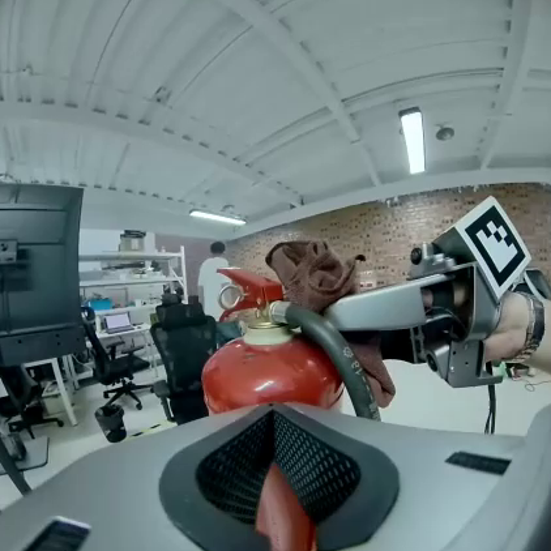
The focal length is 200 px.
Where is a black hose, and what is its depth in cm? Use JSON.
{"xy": [338, 349], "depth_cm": 10.8}
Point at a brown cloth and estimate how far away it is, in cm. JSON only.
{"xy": [308, 270], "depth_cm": 16.2}
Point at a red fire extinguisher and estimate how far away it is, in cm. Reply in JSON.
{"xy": [265, 374], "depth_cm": 12.6}
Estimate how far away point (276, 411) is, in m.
0.096
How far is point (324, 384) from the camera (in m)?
0.127
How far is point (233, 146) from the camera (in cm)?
199.5
